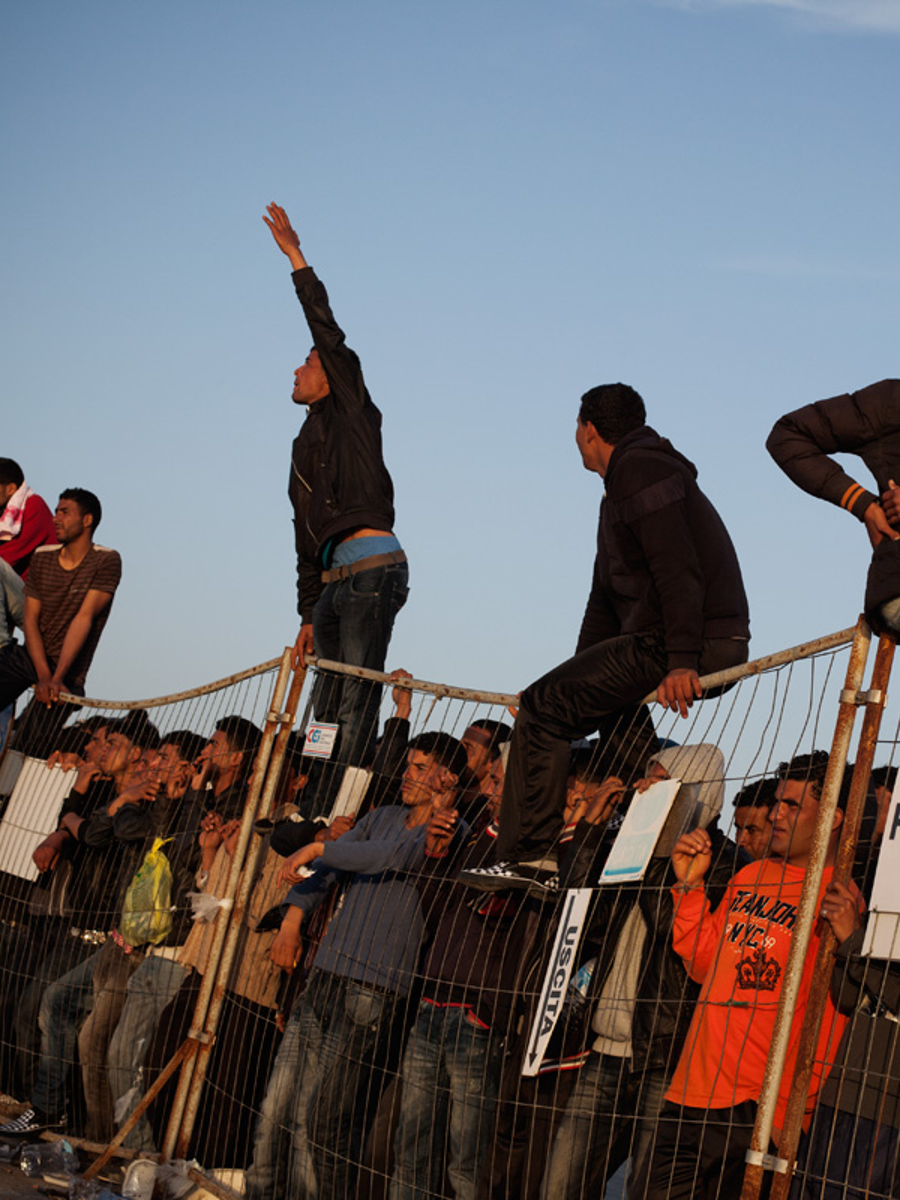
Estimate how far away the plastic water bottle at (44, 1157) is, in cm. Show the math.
Edges: (17, 1164), (78, 1158)
Physical size ≈ 29.2 cm
Apparent size = √((78 - 17)² + (1164 - 1158)²) = 61 px
Focal length ≈ 1580 px
Depth = focal length · physical size / apparent size = 1580 · 29.2 / 61 = 756.3 cm
